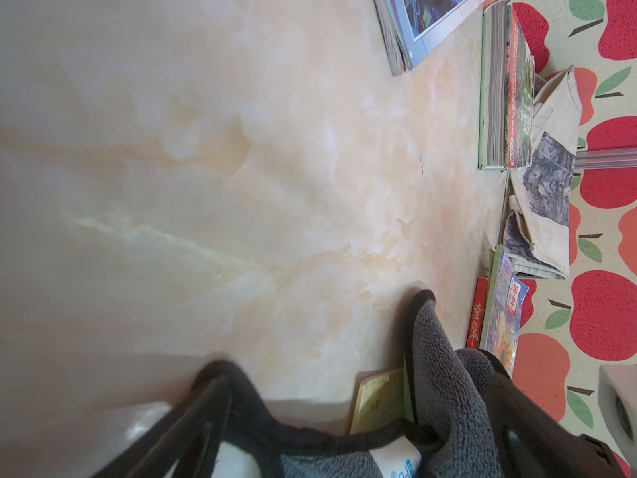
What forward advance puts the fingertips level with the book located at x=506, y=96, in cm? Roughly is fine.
29 cm more.
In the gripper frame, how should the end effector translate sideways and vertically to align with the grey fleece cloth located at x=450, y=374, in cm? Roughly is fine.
Shift 6 cm right and 5 cm down.
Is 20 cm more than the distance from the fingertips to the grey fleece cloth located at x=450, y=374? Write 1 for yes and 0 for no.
1
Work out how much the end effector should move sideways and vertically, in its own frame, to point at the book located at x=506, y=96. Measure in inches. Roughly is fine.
It's 7 in right and 3 in up.
